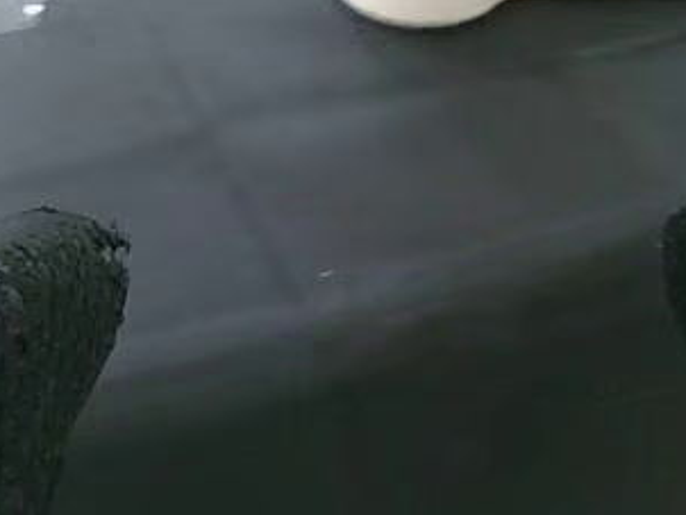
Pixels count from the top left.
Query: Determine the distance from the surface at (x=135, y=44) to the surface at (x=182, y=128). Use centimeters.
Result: Approx. 4.1 cm.
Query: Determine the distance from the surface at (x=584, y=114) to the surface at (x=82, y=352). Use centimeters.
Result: Approx. 15.1 cm.
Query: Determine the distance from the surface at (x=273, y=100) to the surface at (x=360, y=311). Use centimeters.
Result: Approx. 6.6 cm.
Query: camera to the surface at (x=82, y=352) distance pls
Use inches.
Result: Approx. 3.6 in.
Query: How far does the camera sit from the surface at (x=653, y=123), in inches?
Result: Approx. 8.3 in.
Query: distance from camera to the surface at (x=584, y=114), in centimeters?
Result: Approx. 21.2 cm.
